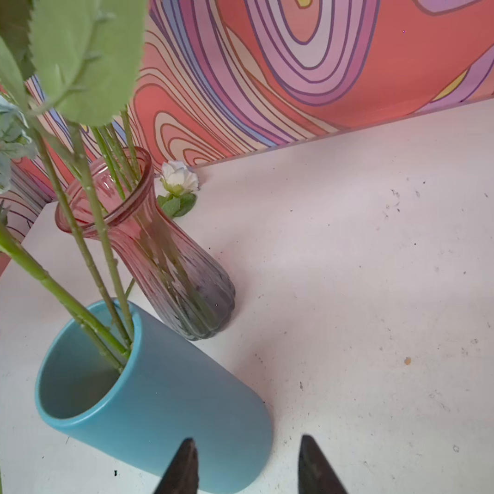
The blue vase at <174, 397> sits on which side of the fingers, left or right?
left
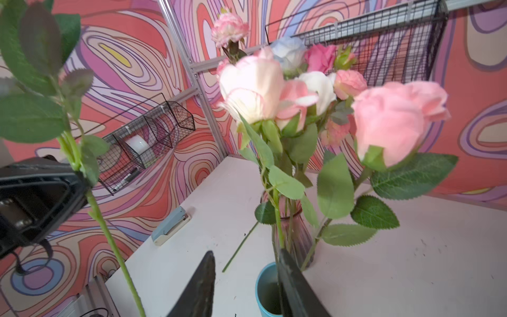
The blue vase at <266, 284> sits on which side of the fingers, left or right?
right
